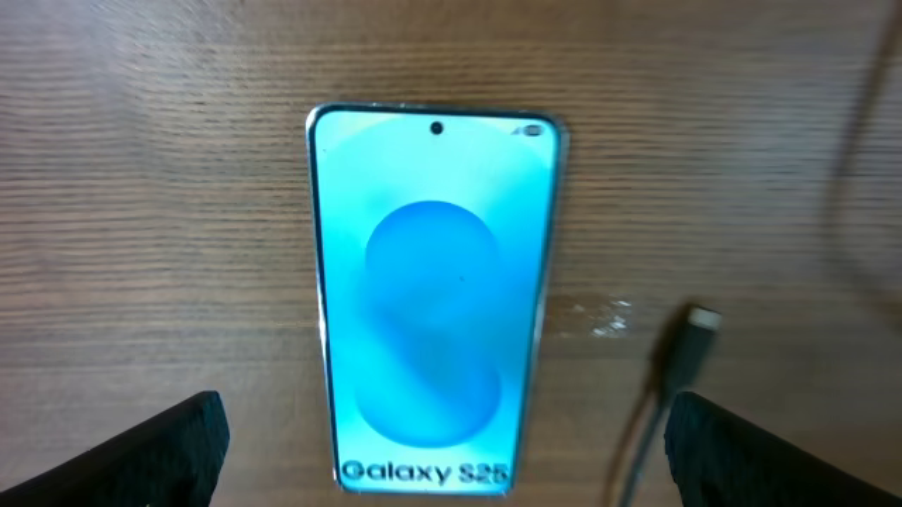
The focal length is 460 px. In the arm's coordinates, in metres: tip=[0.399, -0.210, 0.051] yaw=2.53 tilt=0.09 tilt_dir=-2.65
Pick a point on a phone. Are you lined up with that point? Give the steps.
Phone: pixel (433, 178)
Going straight down, the gripper lands at: (442, 299)
Offset right in the picture ≈ -0.003 m
Offset up in the picture ≈ 0.039 m
Picture right, in the arm's axes = (cos(yaw), sin(yaw)) = (cos(2.53), sin(2.53)) = (-0.819, 0.574)
Picture up, in the arm's axes = (-sin(yaw), cos(yaw)) = (-0.574, -0.819)
Move = offset right · picture right + offset up · picture up = -0.003 · (-0.819, 0.574) + 0.039 · (-0.574, -0.819) = (-0.020, -0.034) m
New position = tip + move = (0.399, -0.210) + (-0.020, -0.034) = (0.379, -0.244) m
Length of the move = √((-0.020)² + (-0.034)²) = 0.039 m
Lined up (within 0.02 m)? 0.039 ≥ 0.02, so no
